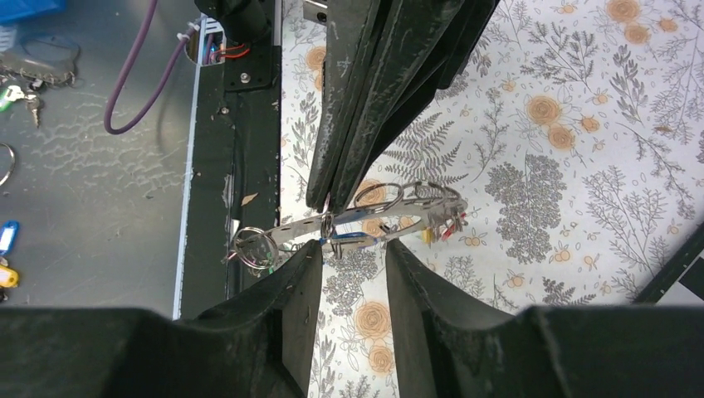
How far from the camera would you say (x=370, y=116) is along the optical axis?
0.395 feet

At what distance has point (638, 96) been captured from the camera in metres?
0.43

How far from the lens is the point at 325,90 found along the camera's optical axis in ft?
0.40

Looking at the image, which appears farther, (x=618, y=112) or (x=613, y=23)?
(x=613, y=23)

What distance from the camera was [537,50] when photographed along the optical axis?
0.46 meters

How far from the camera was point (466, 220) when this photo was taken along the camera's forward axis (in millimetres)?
417

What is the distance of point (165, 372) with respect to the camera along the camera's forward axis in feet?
0.12

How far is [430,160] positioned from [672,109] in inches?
11.39

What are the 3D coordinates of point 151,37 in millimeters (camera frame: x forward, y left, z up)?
(558, 320, 260)

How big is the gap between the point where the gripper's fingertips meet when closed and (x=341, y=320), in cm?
28.2

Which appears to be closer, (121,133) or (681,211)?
(681,211)

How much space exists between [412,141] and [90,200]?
447 mm

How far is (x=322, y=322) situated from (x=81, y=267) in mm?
330

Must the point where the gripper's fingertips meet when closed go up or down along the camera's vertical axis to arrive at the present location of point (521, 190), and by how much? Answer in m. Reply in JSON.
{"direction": "up", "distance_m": 0.033}

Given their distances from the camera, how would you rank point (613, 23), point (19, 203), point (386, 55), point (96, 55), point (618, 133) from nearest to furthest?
1. point (386, 55)
2. point (618, 133)
3. point (613, 23)
4. point (19, 203)
5. point (96, 55)

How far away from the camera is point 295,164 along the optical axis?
18.34 inches

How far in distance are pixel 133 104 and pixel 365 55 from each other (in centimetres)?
53.9

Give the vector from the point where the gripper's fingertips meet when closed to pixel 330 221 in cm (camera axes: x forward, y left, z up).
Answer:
(0.2, 1.0, 1.0)

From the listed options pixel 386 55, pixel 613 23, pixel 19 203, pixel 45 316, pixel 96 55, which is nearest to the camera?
pixel 45 316

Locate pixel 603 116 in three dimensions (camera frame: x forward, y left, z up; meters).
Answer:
(0.429, -0.299, 0.105)

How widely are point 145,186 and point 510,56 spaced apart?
517mm

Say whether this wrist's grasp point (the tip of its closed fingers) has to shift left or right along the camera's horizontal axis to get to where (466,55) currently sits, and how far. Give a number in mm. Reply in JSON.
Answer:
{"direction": "right", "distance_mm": 48}

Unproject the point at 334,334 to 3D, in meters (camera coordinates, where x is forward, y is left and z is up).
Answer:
(0.403, 0.024, -0.148)

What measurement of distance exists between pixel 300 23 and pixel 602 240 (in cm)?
48.6

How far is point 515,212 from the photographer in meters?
0.41

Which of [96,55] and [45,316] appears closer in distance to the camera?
[45,316]

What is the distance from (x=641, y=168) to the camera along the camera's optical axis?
1.334 feet
